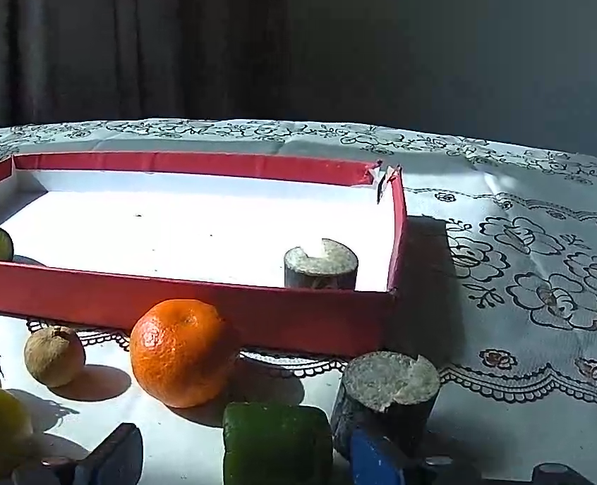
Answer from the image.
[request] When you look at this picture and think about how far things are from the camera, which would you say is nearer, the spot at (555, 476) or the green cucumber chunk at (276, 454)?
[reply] spot at (555, 476)
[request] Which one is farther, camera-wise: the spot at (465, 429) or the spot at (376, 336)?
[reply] spot at (376, 336)
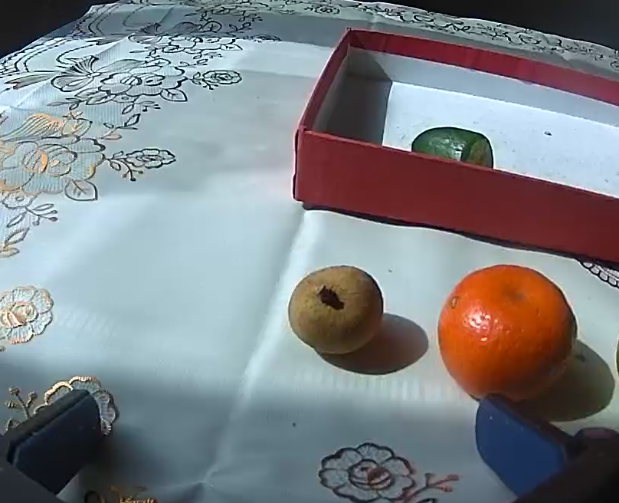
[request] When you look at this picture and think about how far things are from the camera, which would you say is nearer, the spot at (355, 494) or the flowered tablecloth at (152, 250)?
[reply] spot at (355, 494)
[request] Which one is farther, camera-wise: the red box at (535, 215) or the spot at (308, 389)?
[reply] red box at (535, 215)
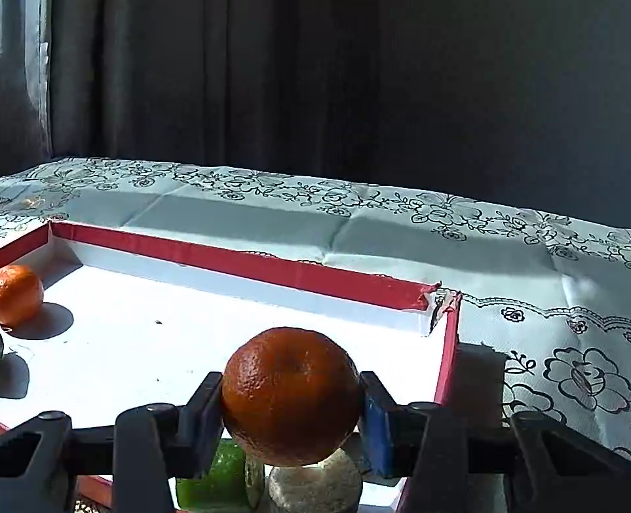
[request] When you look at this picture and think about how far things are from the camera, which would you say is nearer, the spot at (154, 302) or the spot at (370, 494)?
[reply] spot at (370, 494)
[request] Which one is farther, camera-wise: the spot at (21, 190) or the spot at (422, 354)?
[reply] spot at (21, 190)
